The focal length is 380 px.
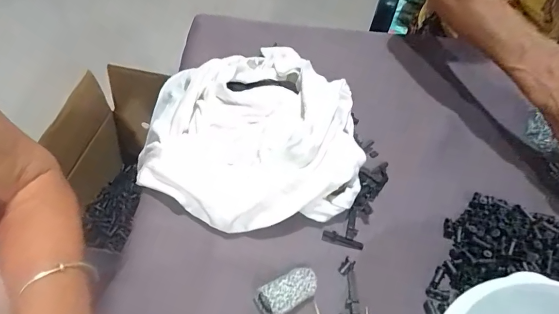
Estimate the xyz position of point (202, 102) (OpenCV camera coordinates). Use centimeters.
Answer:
(-7.7, -5.5, 37.8)

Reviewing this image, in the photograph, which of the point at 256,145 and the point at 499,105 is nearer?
the point at 256,145

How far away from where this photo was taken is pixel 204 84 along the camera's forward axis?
38.8 centimetres

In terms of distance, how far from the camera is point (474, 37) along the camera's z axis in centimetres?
39.9

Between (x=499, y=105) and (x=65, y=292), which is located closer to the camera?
(x=65, y=292)

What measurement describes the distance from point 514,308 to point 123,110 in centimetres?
78.0

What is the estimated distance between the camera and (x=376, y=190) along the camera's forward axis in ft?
1.190

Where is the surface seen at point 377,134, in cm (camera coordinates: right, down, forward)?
(10.7, -2.5, 41.6)

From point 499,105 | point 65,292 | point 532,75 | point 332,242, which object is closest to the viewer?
point 65,292

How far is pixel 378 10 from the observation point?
748 mm

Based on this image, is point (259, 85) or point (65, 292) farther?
point (259, 85)

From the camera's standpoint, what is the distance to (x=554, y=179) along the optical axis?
1.253ft

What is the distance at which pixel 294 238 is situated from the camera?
0.326 m

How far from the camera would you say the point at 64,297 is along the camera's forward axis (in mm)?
251

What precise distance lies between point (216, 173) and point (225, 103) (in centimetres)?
8.0

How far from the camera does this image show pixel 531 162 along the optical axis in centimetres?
39.7

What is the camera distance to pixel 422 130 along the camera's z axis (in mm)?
420

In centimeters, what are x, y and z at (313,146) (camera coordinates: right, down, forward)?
(2.9, -0.9, 32.3)

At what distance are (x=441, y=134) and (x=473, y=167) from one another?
50mm

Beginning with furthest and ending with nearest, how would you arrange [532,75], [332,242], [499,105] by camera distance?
[499,105] → [532,75] → [332,242]

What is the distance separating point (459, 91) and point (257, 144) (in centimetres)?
27.4

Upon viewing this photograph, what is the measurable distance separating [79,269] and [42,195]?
7.0 cm

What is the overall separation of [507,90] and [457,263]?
0.268 metres
